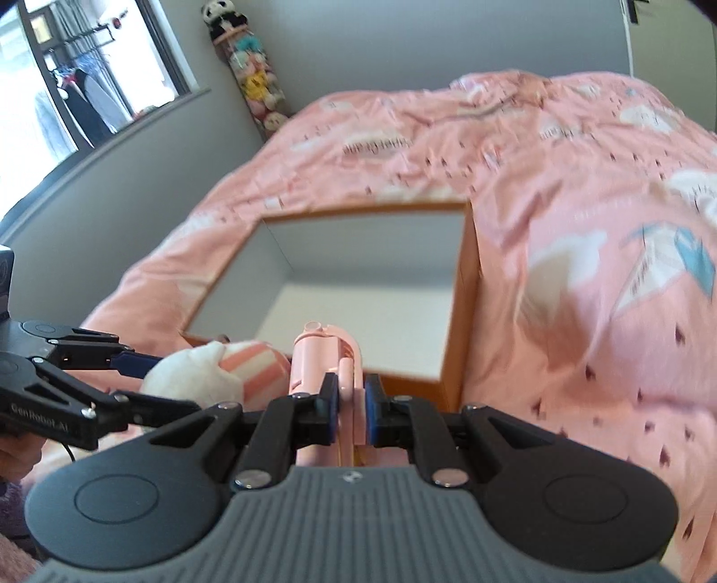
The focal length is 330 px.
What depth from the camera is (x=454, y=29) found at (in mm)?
1439

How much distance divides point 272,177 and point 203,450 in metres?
0.898

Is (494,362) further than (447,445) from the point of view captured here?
Yes

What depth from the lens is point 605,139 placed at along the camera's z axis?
0.542m

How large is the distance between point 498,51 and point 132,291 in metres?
2.156

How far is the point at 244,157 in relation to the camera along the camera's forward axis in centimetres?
213.5

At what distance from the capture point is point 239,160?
82.56 inches

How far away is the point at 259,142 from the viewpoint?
224.6cm

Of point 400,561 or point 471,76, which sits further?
point 471,76

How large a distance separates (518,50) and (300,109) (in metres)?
1.570

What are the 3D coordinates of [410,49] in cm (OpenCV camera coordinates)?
(36.0, -156.2, 163.1)

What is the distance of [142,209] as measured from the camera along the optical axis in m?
1.495

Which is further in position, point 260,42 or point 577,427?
point 260,42

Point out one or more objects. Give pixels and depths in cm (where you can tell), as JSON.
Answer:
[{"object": "box", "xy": [466, 305]}, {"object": "pink patterned duvet", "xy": [582, 224], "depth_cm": 32.6}]

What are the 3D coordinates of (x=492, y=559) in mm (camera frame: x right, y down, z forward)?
(21, 38, 35)

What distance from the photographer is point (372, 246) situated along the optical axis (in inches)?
17.80

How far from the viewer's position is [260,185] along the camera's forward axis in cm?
86.9

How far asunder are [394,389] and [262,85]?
238.0 cm
